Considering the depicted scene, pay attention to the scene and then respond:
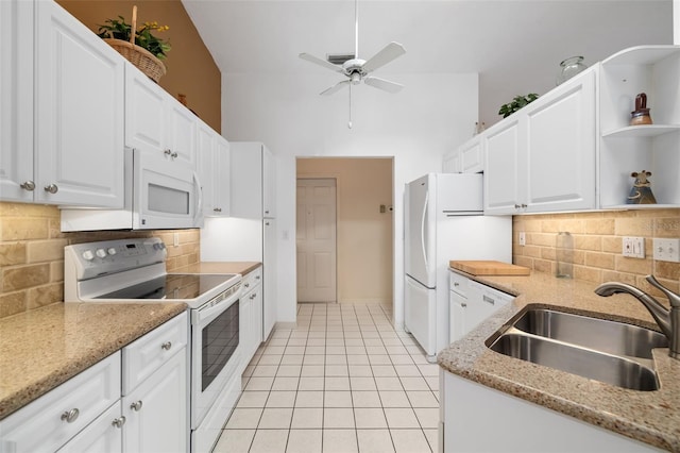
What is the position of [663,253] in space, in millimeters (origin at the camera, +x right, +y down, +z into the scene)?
(1692, 142, 1590)

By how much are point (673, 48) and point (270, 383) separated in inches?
123

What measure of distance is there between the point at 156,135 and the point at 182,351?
3.83 ft

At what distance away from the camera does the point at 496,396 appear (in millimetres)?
786

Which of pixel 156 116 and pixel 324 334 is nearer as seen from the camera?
pixel 156 116

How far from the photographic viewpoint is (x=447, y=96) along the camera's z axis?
12.0 ft

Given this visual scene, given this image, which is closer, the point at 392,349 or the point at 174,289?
the point at 174,289

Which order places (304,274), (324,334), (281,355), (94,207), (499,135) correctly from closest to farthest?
1. (94,207)
2. (499,135)
3. (281,355)
4. (324,334)
5. (304,274)

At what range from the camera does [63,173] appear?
43.3 inches

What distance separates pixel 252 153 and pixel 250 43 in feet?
3.77

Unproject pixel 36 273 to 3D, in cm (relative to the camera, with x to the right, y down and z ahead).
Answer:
(-133, 21, 133)

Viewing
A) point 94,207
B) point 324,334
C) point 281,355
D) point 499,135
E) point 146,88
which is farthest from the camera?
point 324,334

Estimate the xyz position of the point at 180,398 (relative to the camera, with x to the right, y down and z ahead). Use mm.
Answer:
(-733, 787, 1395)

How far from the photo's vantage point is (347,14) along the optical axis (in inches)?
103

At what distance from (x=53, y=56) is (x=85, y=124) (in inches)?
9.3

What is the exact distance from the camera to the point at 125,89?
1440 mm

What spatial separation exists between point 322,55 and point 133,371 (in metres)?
3.20

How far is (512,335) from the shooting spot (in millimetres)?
1184

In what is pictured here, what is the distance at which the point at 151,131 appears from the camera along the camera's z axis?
1.65 meters

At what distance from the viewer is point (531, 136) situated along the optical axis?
83.2 inches

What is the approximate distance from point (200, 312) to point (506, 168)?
236 centimetres

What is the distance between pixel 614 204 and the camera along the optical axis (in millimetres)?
1576
